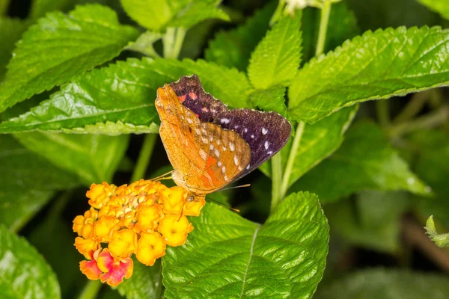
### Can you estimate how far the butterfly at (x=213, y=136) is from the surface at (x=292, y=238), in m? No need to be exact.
0.03 m.

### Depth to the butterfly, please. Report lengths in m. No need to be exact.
0.20 m.

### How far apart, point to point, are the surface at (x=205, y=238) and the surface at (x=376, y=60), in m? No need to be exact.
0.06 m.

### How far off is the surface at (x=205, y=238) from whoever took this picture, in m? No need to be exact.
0.21 m.

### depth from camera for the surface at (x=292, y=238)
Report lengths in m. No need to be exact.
0.20 m.

